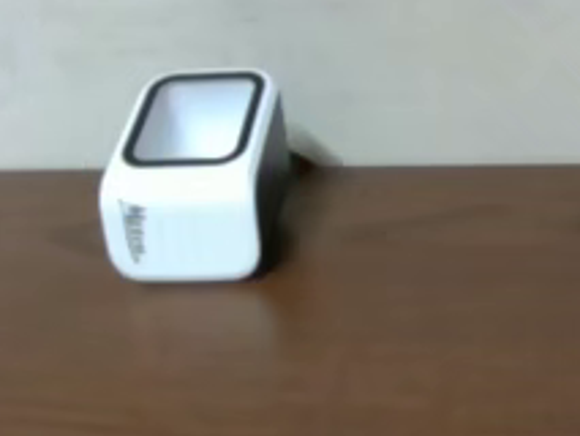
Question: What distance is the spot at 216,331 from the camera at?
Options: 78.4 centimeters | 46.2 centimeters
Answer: 46.2 centimeters

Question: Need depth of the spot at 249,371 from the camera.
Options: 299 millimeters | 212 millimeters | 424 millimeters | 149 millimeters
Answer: 424 millimeters

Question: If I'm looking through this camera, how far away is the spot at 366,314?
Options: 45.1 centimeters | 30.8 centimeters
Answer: 45.1 centimeters

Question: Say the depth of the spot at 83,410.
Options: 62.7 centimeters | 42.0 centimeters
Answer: 42.0 centimeters

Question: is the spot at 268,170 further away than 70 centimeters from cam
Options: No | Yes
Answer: No

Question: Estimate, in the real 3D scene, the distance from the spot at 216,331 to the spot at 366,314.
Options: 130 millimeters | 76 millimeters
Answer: 76 millimeters

